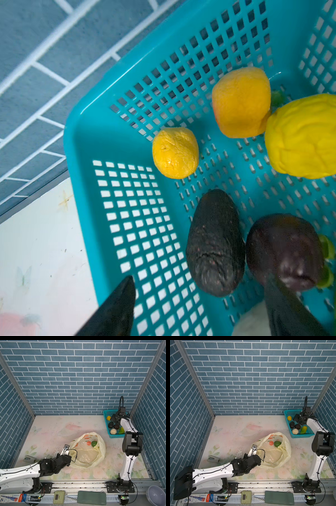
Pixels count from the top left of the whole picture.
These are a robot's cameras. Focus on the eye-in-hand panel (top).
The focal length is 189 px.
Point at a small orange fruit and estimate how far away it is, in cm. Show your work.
Location: (176, 152)
Endpoints: (152, 153), (199, 153)
Apparent span = 199 - 152 = 47 px
Actual span ≈ 5.2 cm
Depth = focal length · actual span / apparent span = 189 · 5.2 / 47 = 20.9 cm
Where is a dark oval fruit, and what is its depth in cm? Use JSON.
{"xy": [214, 243], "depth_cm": 16.7}
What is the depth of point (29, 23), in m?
0.158
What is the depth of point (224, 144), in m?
0.234
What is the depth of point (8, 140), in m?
0.252
